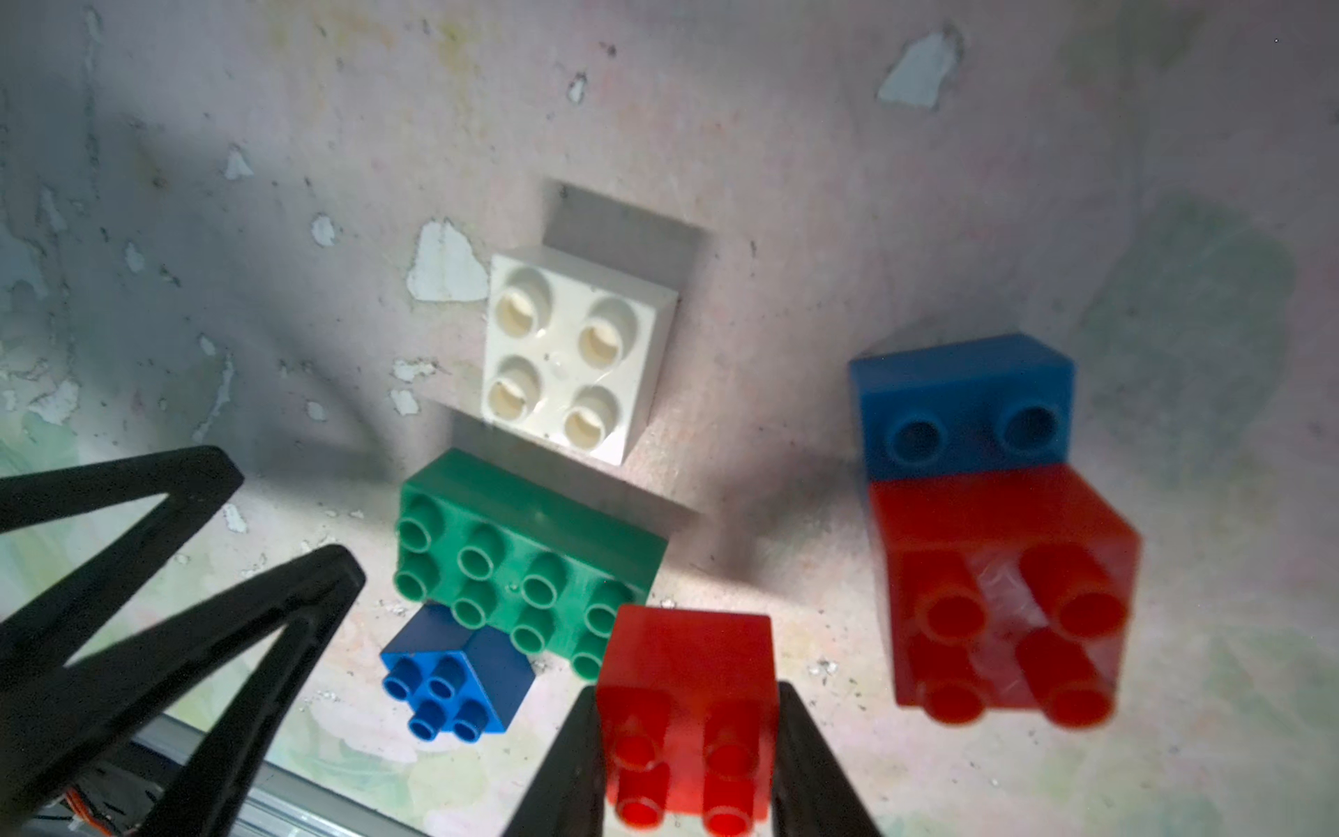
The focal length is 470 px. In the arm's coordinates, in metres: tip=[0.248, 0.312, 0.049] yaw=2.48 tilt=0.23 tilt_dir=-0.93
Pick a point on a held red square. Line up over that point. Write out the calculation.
Held red square: pixel (688, 652)
Going straight down, the gripper lands at: (675, 698)
Error right in the picture ≈ 0.001 m
Error up in the picture ≈ 0.011 m
Picture right, in the arm's axes = (cos(yaw), sin(yaw)) = (cos(2.48), sin(2.48)) = (-0.789, 0.614)
Picture up, in the arm's axes = (-sin(yaw), cos(yaw)) = (-0.614, -0.789)
Move = error right × picture right + error up × picture up = 0.001 × (-0.789, 0.614) + 0.011 × (-0.614, -0.789) = (-0.008, -0.008) m
Target = tip + move = (0.248, 0.312) + (-0.008, -0.008) = (0.240, 0.304) m
Distance to move = √((-0.008)² + (-0.008)²) = 0.011 m
Lined up already (within 0.02 m)? 0.011 < 0.02, so yes
